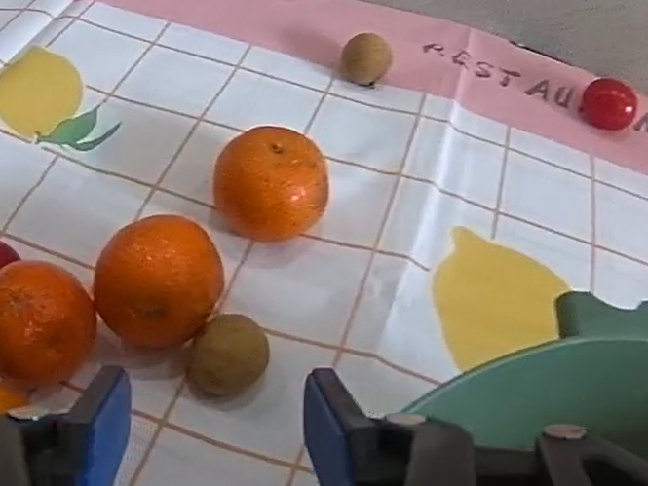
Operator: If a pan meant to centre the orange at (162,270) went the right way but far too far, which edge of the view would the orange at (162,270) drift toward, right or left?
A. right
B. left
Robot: A
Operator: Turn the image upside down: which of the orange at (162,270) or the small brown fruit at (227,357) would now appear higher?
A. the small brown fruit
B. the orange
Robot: A
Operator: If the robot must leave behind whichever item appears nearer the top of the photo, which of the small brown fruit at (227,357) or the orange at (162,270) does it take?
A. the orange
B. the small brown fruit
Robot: B
